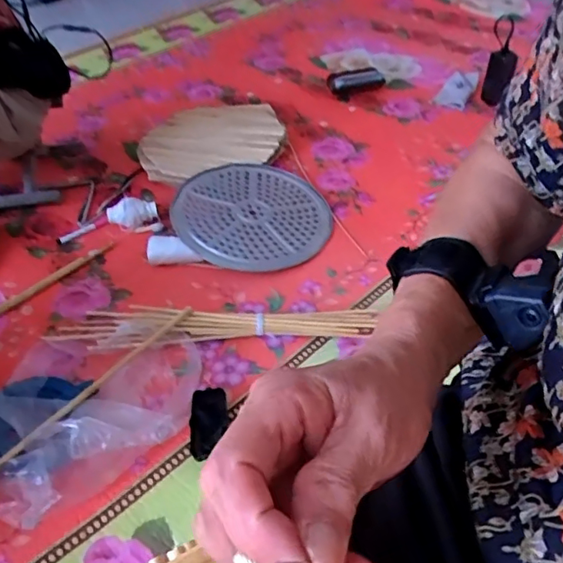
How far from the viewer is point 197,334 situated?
89.5 cm

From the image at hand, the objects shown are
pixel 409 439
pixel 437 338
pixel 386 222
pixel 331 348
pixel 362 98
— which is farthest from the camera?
pixel 362 98

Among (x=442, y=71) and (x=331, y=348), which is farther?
(x=442, y=71)

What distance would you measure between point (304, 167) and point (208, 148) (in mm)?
230

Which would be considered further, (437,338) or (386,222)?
(386,222)

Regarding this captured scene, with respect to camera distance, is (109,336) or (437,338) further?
(109,336)

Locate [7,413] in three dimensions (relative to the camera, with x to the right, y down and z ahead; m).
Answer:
(-0.380, 0.183, 0.759)

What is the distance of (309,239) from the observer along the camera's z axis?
109.1cm

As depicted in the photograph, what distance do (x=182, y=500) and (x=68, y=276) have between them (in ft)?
1.660

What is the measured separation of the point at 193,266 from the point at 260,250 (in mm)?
130

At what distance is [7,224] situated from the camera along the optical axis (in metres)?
1.134

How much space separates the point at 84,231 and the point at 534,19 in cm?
187.3

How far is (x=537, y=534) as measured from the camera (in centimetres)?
25.4

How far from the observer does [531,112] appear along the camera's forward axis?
0.314 meters

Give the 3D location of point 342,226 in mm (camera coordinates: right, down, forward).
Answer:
(128, -116, 1152)

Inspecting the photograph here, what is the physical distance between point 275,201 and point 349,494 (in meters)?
1.007

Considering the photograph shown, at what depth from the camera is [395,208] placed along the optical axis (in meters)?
1.234

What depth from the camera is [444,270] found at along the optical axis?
309 millimetres

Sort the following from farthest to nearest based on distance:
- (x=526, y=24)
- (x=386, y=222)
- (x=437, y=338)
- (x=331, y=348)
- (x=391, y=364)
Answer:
(x=526, y=24) > (x=386, y=222) > (x=331, y=348) > (x=437, y=338) > (x=391, y=364)

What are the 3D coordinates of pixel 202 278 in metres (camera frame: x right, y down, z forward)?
(-0.147, -0.006, 1.021)

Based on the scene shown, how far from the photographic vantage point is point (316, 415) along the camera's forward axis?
21.3 centimetres

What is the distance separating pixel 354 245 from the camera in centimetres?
111.5

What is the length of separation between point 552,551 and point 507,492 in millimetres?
38
